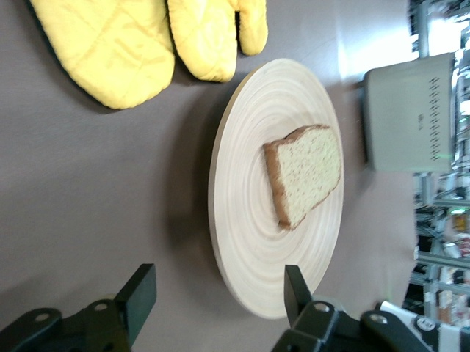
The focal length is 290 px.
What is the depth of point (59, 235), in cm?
18.6
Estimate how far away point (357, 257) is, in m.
0.664
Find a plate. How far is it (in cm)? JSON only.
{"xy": [281, 98], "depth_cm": 34.0}
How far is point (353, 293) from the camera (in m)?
0.650
